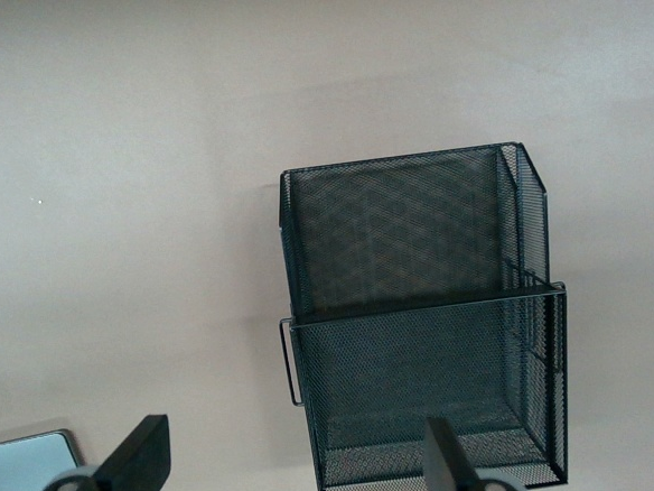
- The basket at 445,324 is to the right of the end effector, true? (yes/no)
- yes
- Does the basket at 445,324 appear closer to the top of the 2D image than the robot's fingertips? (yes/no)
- yes
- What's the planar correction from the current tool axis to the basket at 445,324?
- right: 6in, down: 2in
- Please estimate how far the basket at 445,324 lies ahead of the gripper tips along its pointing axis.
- about 15in
